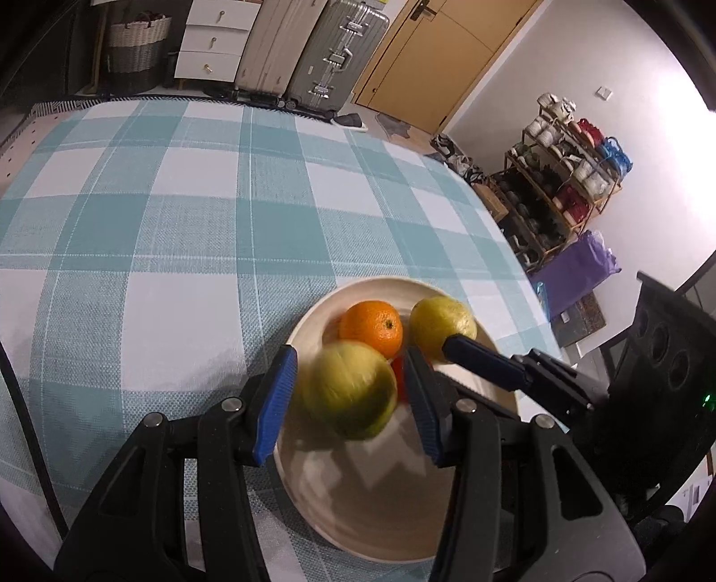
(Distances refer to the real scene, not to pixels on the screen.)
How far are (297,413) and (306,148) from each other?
10.75 inches

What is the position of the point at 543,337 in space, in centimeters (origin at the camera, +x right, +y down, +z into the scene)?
(27.2, 8.1, 31.2)

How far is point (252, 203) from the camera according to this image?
209 millimetres

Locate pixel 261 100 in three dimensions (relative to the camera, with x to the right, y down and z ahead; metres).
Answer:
(-0.483, -0.964, 1.195)

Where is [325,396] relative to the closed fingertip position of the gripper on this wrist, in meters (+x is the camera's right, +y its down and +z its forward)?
(-0.011, 0.015, -0.020)

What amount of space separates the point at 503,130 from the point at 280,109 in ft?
5.467

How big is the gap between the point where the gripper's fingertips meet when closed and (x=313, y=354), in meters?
0.029

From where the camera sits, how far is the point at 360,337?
149 mm

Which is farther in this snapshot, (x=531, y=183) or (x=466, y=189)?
(x=531, y=183)

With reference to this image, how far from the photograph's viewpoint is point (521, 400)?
0.225 m

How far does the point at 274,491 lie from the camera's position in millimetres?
108

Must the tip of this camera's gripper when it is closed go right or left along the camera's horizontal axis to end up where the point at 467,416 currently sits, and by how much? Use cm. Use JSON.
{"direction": "right", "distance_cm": 3.5}

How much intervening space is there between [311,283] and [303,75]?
4.715 ft

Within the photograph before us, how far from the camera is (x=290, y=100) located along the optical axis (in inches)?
48.90

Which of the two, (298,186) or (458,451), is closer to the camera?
(458,451)

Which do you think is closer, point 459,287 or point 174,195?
point 174,195

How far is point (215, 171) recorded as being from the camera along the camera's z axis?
210mm

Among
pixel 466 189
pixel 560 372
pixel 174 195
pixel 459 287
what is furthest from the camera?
pixel 466 189

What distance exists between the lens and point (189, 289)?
0.149 meters

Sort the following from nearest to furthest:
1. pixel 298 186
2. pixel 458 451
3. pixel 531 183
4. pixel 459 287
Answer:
pixel 458 451, pixel 298 186, pixel 459 287, pixel 531 183

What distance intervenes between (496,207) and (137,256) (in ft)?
5.315

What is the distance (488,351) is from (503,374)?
0.67 inches

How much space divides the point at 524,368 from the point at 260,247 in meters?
0.192

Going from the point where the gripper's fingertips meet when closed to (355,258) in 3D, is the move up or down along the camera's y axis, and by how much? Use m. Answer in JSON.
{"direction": "up", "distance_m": 0.053}

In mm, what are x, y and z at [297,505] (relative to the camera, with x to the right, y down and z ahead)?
(-23, 98, 88)

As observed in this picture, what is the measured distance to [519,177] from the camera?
1472 mm

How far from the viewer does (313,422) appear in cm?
13.3
